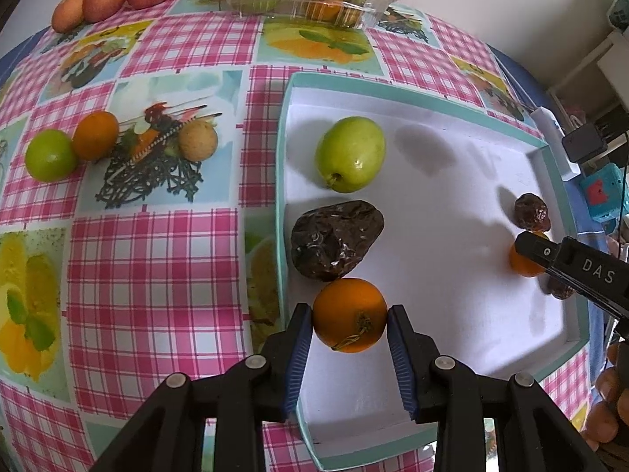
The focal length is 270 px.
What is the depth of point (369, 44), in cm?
22.9
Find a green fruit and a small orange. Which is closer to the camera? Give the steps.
Green fruit: pixel (351, 154), depth ≈ 13.6 cm
Small orange: pixel (349, 313), depth ≈ 11.0 cm
Depths: 11.0 < 13.6
Closer: small orange
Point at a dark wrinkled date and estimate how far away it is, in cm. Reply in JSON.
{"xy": [335, 240], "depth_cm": 12.3}
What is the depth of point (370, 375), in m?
0.142
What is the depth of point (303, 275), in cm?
13.1
